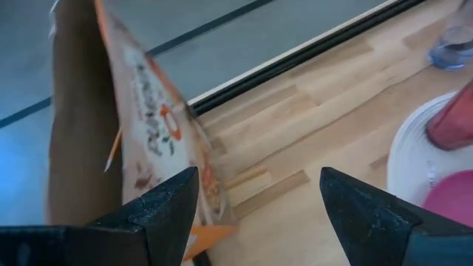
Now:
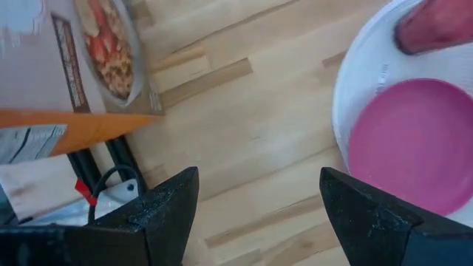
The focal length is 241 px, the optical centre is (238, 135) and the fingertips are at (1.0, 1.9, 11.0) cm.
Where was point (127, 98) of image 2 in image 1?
[219, 212]
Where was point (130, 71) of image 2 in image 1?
[219, 190]
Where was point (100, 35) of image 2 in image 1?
[206, 167]
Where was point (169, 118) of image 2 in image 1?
[242, 229]
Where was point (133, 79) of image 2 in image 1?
[220, 197]
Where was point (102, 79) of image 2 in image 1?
[207, 199]
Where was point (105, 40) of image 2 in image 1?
[205, 170]
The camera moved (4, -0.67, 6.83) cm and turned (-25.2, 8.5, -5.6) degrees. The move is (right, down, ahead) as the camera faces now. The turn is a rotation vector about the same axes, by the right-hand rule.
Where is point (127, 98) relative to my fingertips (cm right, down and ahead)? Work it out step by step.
In image 1: (219, 212)
Lens distortion: small
With the camera's turn undone = (219, 212) rotated by (25.2, -8.5, 5.6) degrees = (181, 100)
Disparity in x = 181 - 127 = 54 px
Pixels from centre = 181 - 238 = -57 px
Depth = (focal length · move right - pixels from centre · move ahead) / disparity = (241 · 4 - (-57) · 6.83) / 54 = (964 - (-389.31)) / 54 = 1353.31 / 54 = 25.1 cm
Right of the camera = (x - centre x) · depth / focal length = (127 - 238) · 25.1 / 241 = -11.6 cm
Down from the camera = (y - centre y) · depth / focal length = (98 - 135) · 25.1 / 241 = -3.9 cm
From the fingertips = (right, down, depth) - fingertips = (-11.6, -3.9, 25.1) - (1.0, 1.9, 11.0) = (-12.6, -5.8, 14.1) cm
Is that point where the fingertips would close? no
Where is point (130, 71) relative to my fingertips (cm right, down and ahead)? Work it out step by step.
In image 1: (219, 190)
Lens distortion: small
With the camera's turn undone = (219, 190) rotated by (25.2, -8.5, 5.6) degrees = (182, 78)
Disparity in x = 182 - 130 = 52 px
Pixels from centre = 182 - 238 = -56 px
Depth = (focal length · move right - pixels from centre · move ahead) / disparity = (241 · 4 - (-56) · 6.83) / 52 = (964 - (-382.48)) / 52 = 1346.48 / 52 = 25.9 cm
Right of the camera ≈ -11.8 cm
Down from the camera ≈ -7.0 cm
From the fingertips = (right, down, depth) - fingertips = (-11.8, -7.0, 25.9) - (1.0, 1.9, 11.0) = (-12.8, -8.9, 14.9) cm
Is that point where the fingertips would close? no
